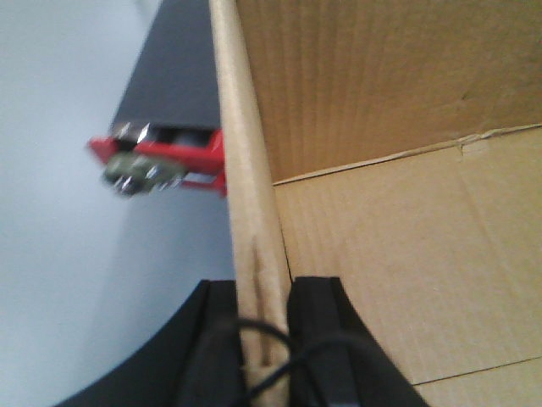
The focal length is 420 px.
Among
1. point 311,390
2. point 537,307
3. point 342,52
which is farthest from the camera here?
point 537,307

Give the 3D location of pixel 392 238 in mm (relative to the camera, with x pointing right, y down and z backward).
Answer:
(94, 38, -300)

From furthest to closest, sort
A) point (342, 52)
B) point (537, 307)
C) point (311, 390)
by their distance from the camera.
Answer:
point (537, 307)
point (342, 52)
point (311, 390)

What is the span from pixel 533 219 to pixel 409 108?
12.2cm

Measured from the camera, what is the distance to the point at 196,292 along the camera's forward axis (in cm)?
10.2

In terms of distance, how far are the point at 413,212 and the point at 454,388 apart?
11.5 cm

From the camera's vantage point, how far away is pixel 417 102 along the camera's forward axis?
275mm

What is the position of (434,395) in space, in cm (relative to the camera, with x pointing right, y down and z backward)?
(10.6, 12.8, -25.6)

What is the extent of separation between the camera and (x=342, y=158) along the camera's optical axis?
1.029ft

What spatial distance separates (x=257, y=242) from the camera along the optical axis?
0.093m

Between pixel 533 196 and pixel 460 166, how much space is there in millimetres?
54

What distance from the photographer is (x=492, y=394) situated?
250mm

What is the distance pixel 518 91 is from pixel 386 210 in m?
0.119

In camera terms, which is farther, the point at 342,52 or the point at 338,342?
the point at 342,52

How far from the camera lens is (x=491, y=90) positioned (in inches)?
11.01

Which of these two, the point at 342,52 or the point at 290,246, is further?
the point at 290,246

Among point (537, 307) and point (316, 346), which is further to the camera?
point (537, 307)

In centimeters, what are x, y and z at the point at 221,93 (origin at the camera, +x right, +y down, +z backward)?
(-1.2, -2.7, -12.5)

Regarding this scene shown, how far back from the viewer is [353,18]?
204 mm

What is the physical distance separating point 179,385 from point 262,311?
0.86 inches

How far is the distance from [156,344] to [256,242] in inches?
1.13

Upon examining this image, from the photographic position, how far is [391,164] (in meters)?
0.323

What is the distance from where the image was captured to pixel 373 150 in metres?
0.313
